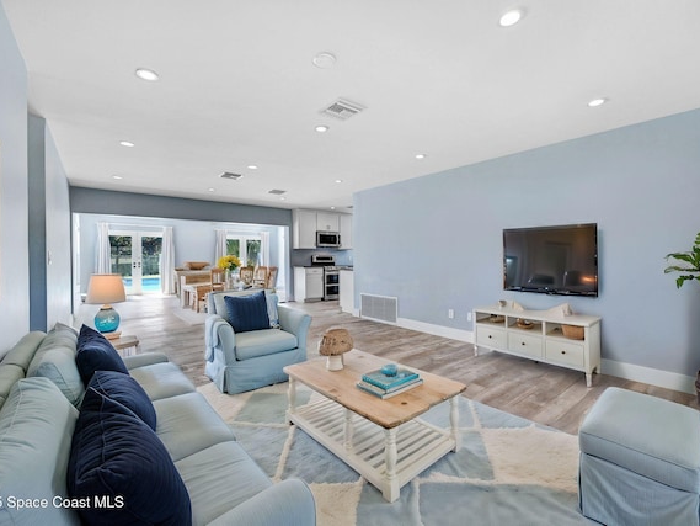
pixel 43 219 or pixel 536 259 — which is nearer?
pixel 43 219

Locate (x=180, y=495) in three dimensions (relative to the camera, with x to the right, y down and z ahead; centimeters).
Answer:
(-48, 66, 93)

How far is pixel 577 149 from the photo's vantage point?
11.6ft

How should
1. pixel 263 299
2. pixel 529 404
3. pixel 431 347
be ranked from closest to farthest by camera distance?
pixel 529 404 → pixel 263 299 → pixel 431 347

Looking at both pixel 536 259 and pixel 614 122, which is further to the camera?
pixel 536 259

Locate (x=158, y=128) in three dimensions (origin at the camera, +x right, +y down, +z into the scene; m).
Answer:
(-1.90, -1.33, 3.26)

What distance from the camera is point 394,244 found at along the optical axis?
5.72m

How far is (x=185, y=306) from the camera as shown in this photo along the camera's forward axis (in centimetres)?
800

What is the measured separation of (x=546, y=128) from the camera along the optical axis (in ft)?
10.7

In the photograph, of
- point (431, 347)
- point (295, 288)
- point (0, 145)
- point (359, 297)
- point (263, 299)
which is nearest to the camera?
point (0, 145)

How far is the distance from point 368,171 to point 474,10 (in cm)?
327

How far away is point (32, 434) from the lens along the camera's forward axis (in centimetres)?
86

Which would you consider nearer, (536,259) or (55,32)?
(55,32)

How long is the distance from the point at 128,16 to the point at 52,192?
2.46 m

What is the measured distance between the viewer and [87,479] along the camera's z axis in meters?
0.79

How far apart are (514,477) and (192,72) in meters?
3.26

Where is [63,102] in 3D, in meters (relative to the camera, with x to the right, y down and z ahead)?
(-2.36, -1.32, 2.71)

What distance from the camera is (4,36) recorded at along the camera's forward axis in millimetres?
1702

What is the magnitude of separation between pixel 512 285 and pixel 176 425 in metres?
3.77

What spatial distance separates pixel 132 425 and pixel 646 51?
3.25 meters

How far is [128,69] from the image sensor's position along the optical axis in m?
2.24

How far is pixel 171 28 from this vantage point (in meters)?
1.84

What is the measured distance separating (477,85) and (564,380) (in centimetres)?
283
